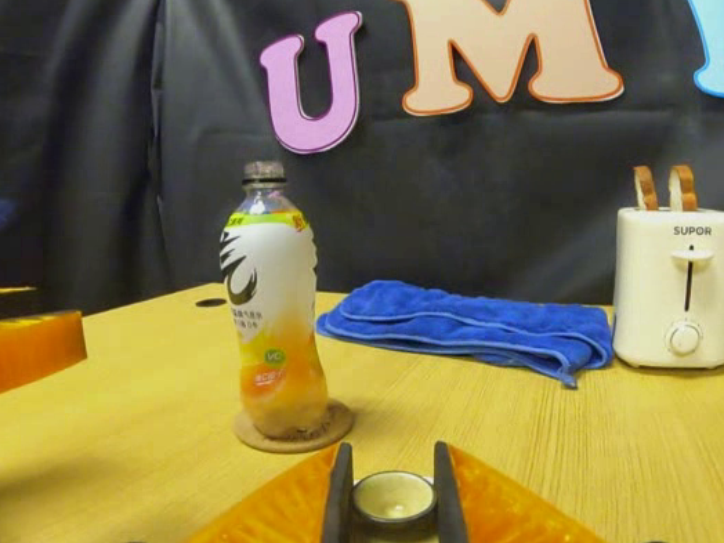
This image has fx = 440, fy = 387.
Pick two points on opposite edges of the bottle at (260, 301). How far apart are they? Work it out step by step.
Real size ≈ 5.5 cm
Opposite edges: (230, 304), (314, 297)
Size in the image = √((314 − 230)² + (304 − 297)²) = 84 px
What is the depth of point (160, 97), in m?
1.04
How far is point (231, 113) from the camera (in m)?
0.96
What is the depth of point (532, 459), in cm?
26.2
